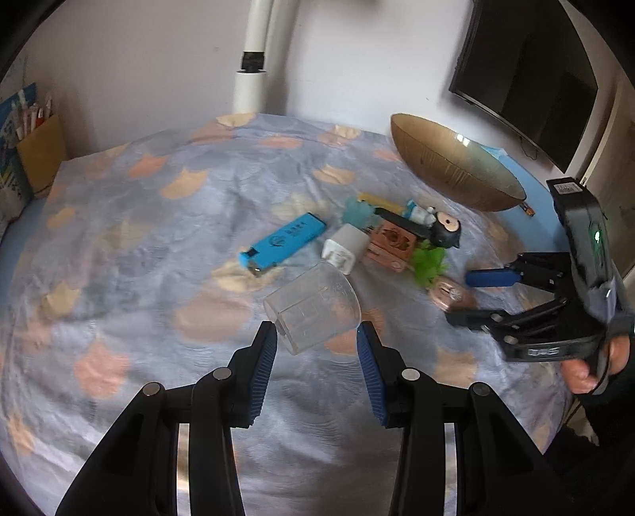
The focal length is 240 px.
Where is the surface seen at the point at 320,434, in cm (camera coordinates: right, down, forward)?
(0.3, 9.8, 11.7)

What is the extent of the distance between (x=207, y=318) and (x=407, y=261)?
0.161 metres

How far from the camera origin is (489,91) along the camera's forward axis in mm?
288

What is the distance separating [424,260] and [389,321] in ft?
0.223

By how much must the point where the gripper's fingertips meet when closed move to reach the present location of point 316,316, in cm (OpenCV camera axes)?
(0.1, -0.8, -0.3)

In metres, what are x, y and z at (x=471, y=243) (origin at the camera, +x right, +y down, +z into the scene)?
(0.195, -0.027, 0.259)

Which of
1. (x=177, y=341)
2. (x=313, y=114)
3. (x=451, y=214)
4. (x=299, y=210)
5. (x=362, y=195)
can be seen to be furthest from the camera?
(x=313, y=114)

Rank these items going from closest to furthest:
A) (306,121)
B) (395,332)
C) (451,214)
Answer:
1. (395,332)
2. (451,214)
3. (306,121)

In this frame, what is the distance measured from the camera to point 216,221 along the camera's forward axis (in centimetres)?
20.5

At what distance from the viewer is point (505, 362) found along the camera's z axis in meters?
0.160

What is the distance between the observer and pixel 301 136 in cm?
31.7

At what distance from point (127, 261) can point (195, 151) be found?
168mm

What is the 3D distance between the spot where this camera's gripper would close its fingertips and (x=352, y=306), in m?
0.024

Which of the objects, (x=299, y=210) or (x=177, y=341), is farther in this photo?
(x=299, y=210)

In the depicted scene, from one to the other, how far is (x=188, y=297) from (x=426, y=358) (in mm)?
179

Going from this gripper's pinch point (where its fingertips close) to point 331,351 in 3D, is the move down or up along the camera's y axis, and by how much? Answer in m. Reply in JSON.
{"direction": "down", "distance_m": 0.022}

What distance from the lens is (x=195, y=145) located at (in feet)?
0.858

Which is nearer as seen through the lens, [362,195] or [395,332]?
[395,332]

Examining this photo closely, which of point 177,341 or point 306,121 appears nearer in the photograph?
point 177,341

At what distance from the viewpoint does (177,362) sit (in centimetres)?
12.7

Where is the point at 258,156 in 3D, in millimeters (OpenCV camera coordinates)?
(-67, -129, 263)

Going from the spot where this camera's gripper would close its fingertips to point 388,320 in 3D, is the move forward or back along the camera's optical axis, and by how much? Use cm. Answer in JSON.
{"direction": "forward", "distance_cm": 4.4}

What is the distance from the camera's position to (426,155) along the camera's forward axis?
0.260m

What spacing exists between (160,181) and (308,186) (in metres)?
0.176

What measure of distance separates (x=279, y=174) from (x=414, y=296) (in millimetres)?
188

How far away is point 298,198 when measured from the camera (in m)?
0.248

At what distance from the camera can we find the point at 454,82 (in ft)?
0.925
